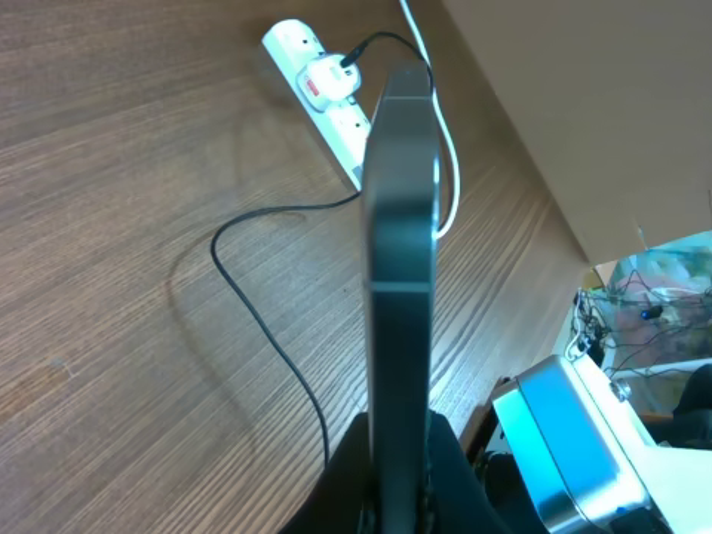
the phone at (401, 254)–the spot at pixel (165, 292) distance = 0.386 metres
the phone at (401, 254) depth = 0.055 metres
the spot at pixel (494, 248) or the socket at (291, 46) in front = The socket at (291, 46)
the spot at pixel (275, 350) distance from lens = 0.450 metres
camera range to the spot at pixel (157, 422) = 0.377 metres
